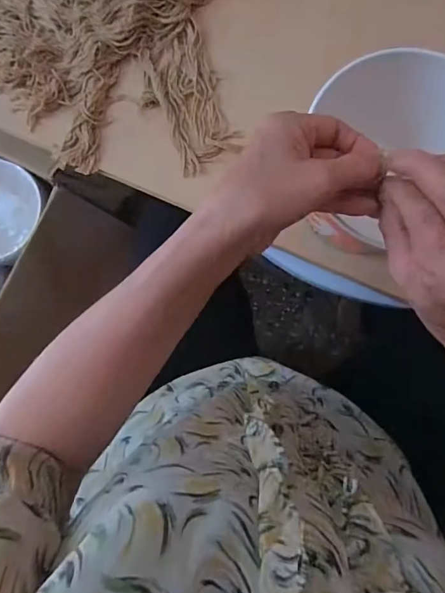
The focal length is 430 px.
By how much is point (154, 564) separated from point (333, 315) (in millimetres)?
933

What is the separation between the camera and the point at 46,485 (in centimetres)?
28.0

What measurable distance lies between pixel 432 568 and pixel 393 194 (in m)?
0.208

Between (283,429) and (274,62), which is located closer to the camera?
(283,429)

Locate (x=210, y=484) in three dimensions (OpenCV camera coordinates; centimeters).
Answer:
(-0.8, 10.6, 26.3)

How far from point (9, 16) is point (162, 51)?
0.604ft

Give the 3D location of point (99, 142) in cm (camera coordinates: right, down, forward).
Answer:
(-13.7, -17.4, 45.9)

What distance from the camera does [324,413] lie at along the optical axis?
0.446 metres

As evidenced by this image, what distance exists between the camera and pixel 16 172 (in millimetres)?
682

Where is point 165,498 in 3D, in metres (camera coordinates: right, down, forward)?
(-0.031, 0.107, 0.245)

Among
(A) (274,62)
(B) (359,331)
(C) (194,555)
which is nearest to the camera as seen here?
(C) (194,555)

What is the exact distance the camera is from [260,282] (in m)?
1.089

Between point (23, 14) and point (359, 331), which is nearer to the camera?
point (23, 14)

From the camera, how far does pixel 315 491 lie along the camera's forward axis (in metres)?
0.297

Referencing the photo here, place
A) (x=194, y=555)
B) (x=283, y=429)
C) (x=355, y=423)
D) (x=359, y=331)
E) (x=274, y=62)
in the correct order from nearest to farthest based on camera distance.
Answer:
1. (x=194, y=555)
2. (x=283, y=429)
3. (x=355, y=423)
4. (x=274, y=62)
5. (x=359, y=331)

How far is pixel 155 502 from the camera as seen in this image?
0.242 metres

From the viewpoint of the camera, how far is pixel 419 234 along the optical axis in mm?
260

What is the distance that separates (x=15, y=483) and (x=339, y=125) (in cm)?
31.1

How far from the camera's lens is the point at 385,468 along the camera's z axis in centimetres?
42.3

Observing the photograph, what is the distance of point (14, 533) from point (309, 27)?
0.585 meters

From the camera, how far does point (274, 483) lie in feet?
0.852

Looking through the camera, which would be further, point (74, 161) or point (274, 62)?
point (274, 62)

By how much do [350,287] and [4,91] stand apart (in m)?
0.449
